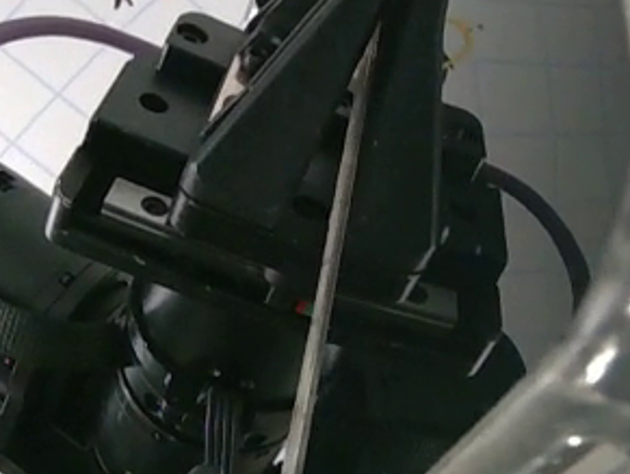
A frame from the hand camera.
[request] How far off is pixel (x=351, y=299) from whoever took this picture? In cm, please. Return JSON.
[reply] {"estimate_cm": 16.7}
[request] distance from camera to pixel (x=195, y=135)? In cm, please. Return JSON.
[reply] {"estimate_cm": 18.7}
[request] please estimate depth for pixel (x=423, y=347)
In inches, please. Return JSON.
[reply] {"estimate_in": 6.7}
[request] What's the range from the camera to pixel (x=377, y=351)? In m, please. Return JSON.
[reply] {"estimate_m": 0.174}
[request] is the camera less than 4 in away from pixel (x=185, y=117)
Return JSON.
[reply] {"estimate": false}
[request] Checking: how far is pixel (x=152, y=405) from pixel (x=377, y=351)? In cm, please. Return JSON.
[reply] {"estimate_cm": 7.1}
